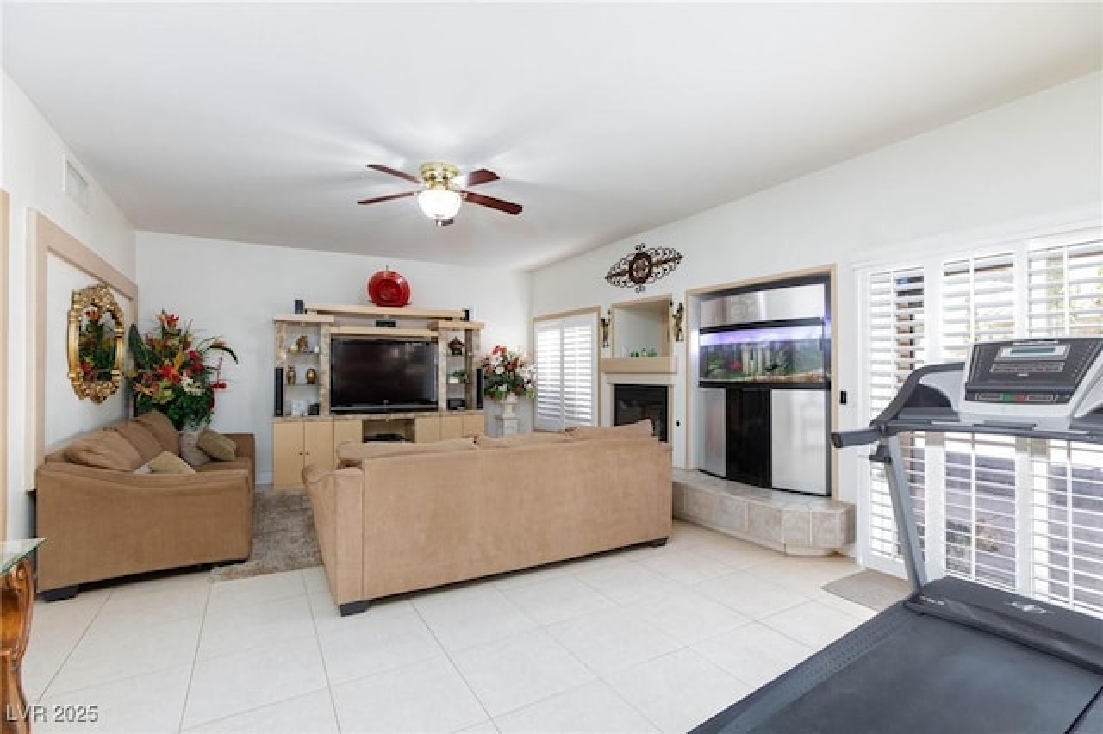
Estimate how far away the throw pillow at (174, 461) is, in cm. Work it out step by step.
Endpoints: (148, 467), (193, 467)
True size ≈ 30.9 cm
Size in pixels = 193 - 148 = 45 px
Focal length ≈ 530 px
Depth = focal length * true size / size in pixels = 530 * 30.9 / 45 = 363.9 cm
